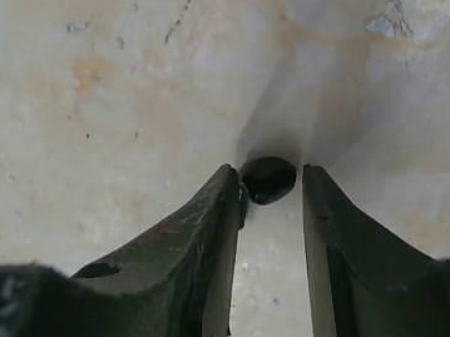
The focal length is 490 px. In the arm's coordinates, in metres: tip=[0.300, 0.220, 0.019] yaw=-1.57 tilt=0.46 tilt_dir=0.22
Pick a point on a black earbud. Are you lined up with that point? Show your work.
Black earbud: at (268, 179)
Where the gripper would land: (274, 168)
Gap right in the picture ~ -0.001 m
Gap up in the picture ~ -0.003 m
Picture right, in the arm's axes = (cos(yaw), sin(yaw)) = (cos(-1.57), sin(-1.57)) = (0.001, -1.000)
Picture up, in the arm's axes = (-sin(yaw), cos(yaw)) = (1.000, 0.001)
Move = gap right * picture right + gap up * picture up = -0.001 * (0.001, -1.000) + (-0.003) * (1.000, 0.001) = (-0.003, 0.001) m
New position = tip + move = (0.300, 0.220) + (-0.003, 0.001) = (0.297, 0.221) m
Distance to move = sqrt((-0.003)**2 + 0.001**2) = 0.003 m
Lined up (within 0.02 m)? 0.003 < 0.02, so yes
